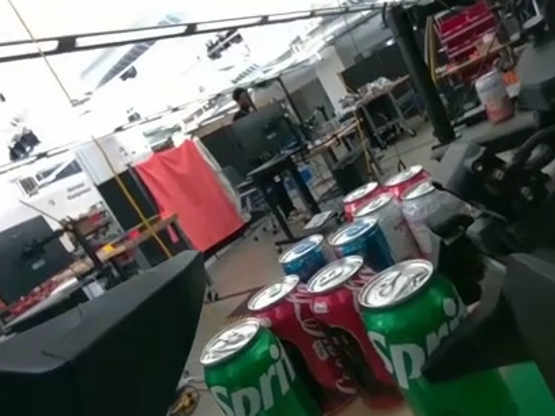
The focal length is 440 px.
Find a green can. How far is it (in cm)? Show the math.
Pixel: (256, 388)
Endpoints: (223, 411), (294, 370)
Apparent size = √((294 - 223)² + (411 - 370)²) = 82 px
Actual size ≈ 6.0 cm
Distance from the camera = focal length · actual size / apparent size = 440 · 6.0 / 82 = 32.2 cm
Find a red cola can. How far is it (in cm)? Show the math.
Pixel: (278, 305)
Endpoints: (268, 286), (345, 405)
Apparent size = √((345 - 268)² + (405 - 286)²) = 142 px
Actual size ≈ 12.7 cm
Distance from the camera = focal length · actual size / apparent size = 440 · 12.7 / 142 = 39.4 cm
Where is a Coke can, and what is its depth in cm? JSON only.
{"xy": [384, 199], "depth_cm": 51.1}
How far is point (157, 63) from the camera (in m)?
5.01
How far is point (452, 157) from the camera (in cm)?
28.0
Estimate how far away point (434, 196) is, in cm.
45.7
